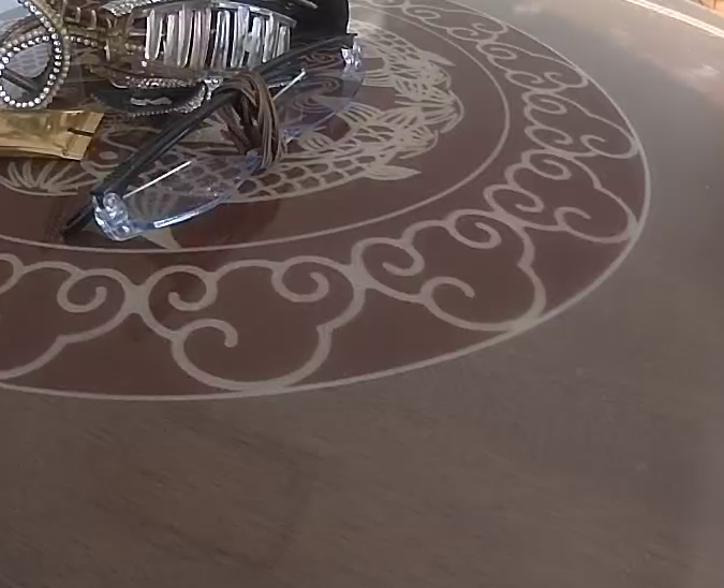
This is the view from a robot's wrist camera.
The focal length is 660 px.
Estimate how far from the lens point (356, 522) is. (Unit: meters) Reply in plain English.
The z-distance from the camera to point (356, 522) is 0.121 meters.
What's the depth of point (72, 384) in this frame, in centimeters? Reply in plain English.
From the lens, point (72, 384) is about 14.0 centimeters away.
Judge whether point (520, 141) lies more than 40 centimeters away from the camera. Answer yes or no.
No
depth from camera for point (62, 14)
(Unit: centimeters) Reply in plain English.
Measured from the camera, point (62, 14) is 21.5 centimeters away.
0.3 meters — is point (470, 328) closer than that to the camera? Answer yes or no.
Yes
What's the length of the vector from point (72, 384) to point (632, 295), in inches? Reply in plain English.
distance from point (72, 384) to point (632, 295) is roughly 5.9 inches
